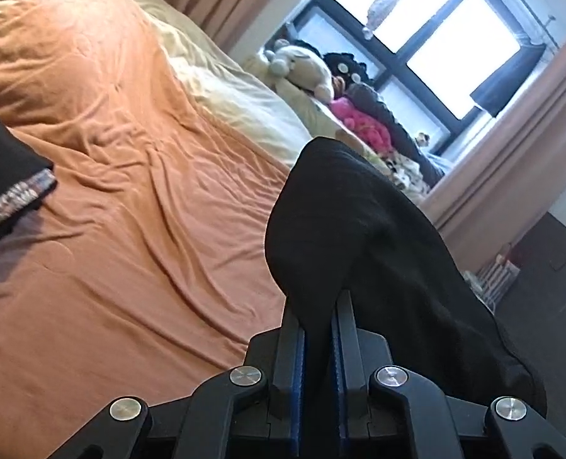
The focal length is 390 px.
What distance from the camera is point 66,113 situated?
56.6 cm

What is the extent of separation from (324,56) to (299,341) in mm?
2473

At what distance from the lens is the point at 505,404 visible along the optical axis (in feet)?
0.214

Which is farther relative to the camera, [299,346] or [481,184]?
[481,184]

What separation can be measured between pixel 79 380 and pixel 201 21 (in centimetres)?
158.2

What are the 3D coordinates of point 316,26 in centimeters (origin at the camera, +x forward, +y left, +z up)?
(235.5, -20.8, 136.3)

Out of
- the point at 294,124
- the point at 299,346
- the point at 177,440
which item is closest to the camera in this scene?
the point at 177,440

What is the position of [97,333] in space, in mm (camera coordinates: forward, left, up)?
(379, 201, -115)

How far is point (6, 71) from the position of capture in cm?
45.5

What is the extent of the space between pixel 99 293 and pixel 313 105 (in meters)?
1.569

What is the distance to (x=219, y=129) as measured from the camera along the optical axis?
108.1 cm

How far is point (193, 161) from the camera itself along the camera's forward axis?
0.863 meters

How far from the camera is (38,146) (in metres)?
0.506

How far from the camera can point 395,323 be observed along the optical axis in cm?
12.7

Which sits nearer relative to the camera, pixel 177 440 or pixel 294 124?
pixel 177 440

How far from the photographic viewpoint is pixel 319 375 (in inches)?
4.13

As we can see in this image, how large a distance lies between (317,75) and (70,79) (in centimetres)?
139.7

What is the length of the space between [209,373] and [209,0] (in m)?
1.539

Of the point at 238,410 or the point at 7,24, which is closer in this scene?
the point at 238,410

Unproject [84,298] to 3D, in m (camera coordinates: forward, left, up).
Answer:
(0.403, 0.229, -0.083)

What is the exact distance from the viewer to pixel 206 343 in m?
0.504

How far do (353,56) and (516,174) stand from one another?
128.0 cm

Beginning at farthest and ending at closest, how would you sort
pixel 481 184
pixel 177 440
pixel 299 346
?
pixel 481 184 → pixel 299 346 → pixel 177 440
